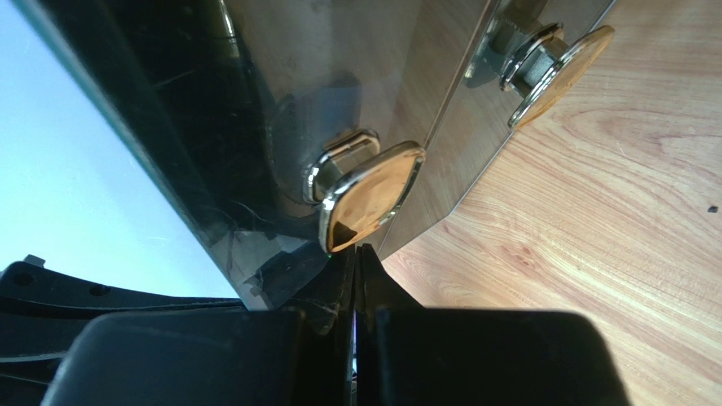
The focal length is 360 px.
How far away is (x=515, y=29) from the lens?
0.106 m

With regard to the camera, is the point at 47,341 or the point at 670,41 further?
the point at 47,341

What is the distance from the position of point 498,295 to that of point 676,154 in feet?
0.578

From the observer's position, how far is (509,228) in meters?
0.237

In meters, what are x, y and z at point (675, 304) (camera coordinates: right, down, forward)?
(0.148, 0.047, 0.167)

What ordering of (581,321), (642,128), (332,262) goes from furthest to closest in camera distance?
(642,128), (332,262), (581,321)

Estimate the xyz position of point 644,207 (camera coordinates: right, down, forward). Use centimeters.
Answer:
(12.6, 0.3, 15.7)

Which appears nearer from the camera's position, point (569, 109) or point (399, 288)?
point (399, 288)

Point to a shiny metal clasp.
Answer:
(368,194)

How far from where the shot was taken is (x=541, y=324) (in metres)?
0.033

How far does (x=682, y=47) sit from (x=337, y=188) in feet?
0.416

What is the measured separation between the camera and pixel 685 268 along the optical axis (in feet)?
0.509

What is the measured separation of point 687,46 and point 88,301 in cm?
27.9

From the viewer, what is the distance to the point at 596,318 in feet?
0.696

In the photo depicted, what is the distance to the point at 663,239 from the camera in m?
0.157

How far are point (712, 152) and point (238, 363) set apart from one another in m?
0.170

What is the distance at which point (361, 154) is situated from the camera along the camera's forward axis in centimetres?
9.5

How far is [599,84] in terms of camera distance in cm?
14.7
